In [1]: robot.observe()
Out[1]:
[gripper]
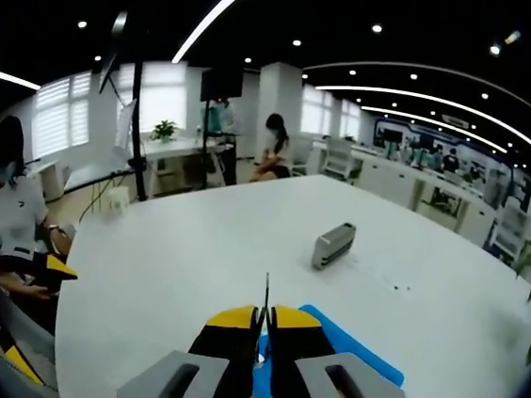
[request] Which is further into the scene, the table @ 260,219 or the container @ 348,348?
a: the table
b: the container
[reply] a
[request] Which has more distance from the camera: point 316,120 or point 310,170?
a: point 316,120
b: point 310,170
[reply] a
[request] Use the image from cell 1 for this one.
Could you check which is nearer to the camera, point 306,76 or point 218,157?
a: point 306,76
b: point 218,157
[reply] b
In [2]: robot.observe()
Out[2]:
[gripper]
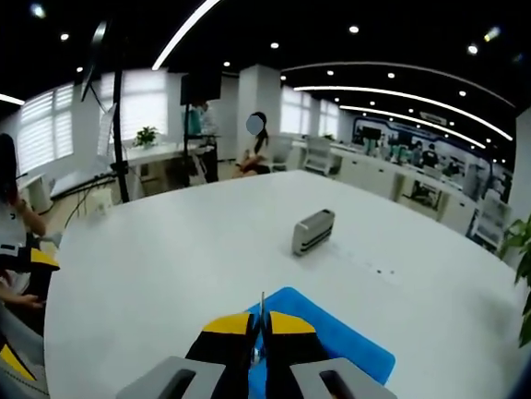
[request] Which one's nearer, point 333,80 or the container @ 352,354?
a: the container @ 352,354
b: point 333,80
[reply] a
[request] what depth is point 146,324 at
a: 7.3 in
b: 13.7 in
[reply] a
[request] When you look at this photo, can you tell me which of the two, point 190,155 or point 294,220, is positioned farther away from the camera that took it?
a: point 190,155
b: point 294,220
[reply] a
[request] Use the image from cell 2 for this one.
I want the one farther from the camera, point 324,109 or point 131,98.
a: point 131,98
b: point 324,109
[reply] b
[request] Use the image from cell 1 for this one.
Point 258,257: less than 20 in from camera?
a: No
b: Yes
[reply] b
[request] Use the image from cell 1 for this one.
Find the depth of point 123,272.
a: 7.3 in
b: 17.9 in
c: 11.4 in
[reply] c
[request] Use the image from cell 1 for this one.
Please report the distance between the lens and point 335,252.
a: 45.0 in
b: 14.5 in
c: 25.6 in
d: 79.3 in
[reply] b
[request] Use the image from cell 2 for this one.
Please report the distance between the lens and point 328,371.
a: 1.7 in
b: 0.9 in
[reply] a
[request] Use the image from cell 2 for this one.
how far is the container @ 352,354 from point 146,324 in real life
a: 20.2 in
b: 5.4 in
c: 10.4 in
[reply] c
